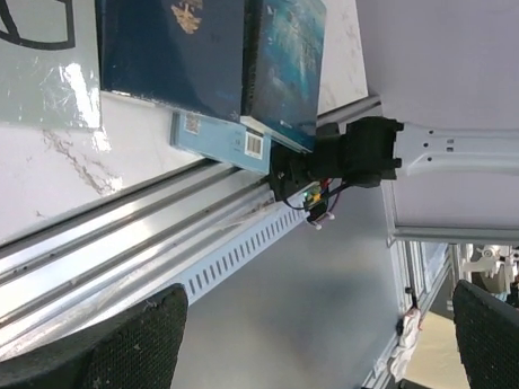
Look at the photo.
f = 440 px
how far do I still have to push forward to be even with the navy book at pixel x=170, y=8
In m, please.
0.332
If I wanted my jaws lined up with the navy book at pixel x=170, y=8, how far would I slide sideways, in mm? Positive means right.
-136
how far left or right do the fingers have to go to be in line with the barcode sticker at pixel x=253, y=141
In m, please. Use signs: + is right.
-0.081
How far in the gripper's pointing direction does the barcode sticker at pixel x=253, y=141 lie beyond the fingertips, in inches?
13.5
